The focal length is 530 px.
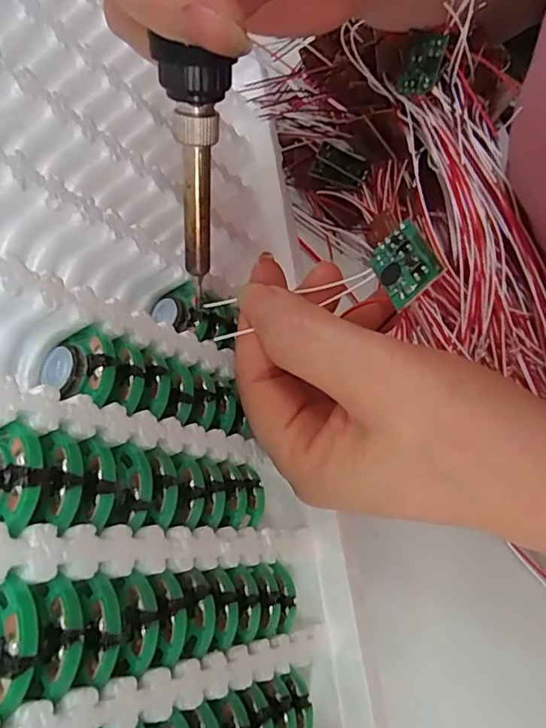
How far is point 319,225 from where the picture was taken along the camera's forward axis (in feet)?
0.929

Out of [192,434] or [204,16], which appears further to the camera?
[192,434]

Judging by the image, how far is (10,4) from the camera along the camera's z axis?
0.161 m

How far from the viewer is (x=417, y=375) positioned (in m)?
0.148

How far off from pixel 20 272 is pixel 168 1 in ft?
0.233

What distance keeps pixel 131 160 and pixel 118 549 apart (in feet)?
0.433

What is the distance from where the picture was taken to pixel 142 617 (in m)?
0.125

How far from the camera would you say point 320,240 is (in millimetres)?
282

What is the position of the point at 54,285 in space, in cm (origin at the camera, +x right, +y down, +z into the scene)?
(-5.8, -2.1, 13.9)

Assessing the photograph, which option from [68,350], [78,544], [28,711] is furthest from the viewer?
[68,350]

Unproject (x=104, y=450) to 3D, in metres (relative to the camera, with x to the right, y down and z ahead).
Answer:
(-0.043, 0.022, 0.134)

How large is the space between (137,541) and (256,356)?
0.075 m

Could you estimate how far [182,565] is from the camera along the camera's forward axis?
0.144 m

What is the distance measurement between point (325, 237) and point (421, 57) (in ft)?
0.314

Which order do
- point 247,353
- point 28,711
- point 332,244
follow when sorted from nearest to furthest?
point 28,711, point 247,353, point 332,244

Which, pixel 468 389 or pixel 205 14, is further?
pixel 468 389

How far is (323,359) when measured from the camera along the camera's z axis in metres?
0.153

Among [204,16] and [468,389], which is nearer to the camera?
[204,16]

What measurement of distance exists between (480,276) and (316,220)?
96 mm

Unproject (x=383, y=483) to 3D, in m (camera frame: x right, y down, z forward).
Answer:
(0.033, 0.036, 0.158)

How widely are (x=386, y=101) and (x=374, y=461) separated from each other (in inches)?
7.85

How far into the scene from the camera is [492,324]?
233 millimetres

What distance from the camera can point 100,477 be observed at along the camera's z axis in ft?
0.422
